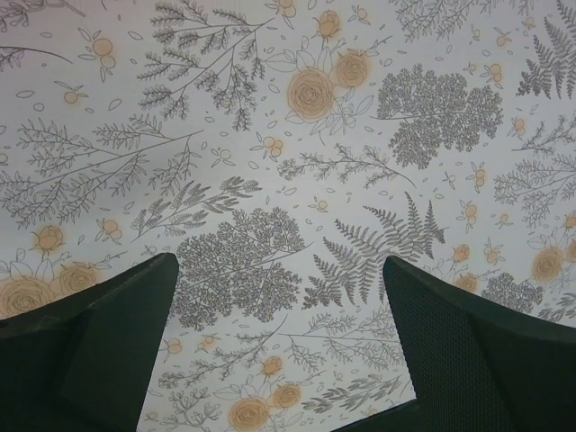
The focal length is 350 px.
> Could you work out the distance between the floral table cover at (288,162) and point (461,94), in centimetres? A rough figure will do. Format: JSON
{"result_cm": 17}
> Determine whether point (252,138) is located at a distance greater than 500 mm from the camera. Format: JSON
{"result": false}
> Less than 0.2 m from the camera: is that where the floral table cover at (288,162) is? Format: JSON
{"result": false}
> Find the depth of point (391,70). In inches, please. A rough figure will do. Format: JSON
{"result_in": 12}
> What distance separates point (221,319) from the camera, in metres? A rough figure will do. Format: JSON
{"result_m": 0.31}
